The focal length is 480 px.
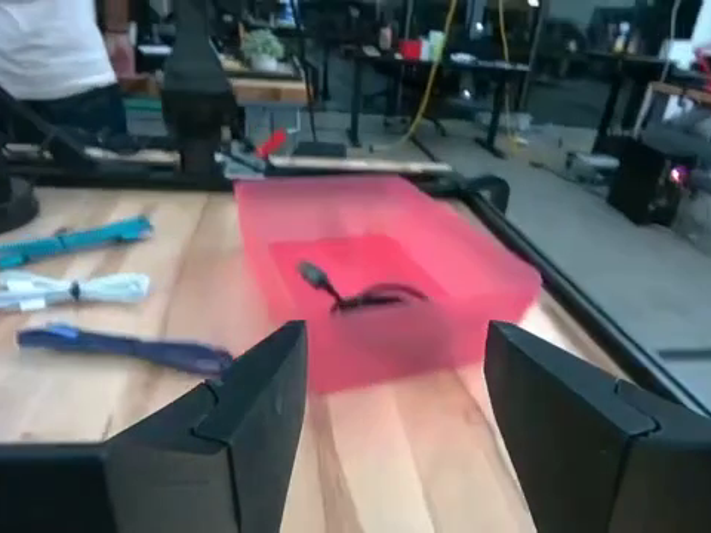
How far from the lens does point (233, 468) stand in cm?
6.1

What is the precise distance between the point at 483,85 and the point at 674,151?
2385 millimetres

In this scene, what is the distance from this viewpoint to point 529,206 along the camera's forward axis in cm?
323.3

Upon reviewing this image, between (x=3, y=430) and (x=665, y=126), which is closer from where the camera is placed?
(x=3, y=430)

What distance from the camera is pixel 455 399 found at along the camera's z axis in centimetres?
32.7

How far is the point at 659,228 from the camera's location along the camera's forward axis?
3071mm

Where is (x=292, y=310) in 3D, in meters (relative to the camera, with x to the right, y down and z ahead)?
(-0.039, 0.027, 0.300)

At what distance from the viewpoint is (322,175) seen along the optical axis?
0.714 metres

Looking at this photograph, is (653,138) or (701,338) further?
(653,138)

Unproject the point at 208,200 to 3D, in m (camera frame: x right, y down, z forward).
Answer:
(-0.186, -0.083, 0.615)

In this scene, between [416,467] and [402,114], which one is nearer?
[416,467]

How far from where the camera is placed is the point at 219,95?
1.918ft

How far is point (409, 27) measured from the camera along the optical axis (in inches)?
179.40

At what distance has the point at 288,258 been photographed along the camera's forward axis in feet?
1.624

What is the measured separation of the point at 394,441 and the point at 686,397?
0.670 ft

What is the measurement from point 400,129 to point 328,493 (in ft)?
16.695

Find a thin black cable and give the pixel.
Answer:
(362,296)
